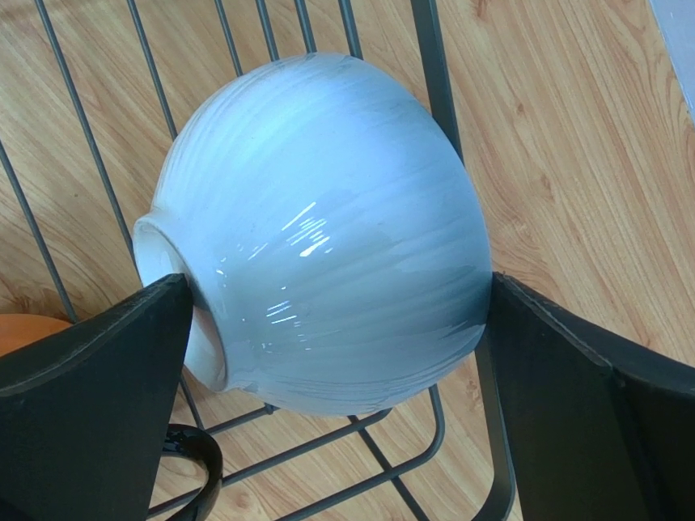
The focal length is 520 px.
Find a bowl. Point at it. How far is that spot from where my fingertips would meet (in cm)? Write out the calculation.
Where the fingertips would meet: pixel (332, 288), depth ≈ 14.9 cm
Bowl: pixel (334, 230), depth ≈ 12.0 cm
Ahead = object depth − fingertip depth = 12.0 − 14.9 = -2.9 cm
Right of the fingertips ≈ 0.1 cm
Down from the fingertips ≈ -1.6 cm
Straight-line distance = √(ahead² + right² + down²) = √((-2.9)² + 0.1² + (-1.6)²) = 3.3 cm
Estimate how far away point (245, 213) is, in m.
0.121
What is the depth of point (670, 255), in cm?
32.3
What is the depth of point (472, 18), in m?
0.250
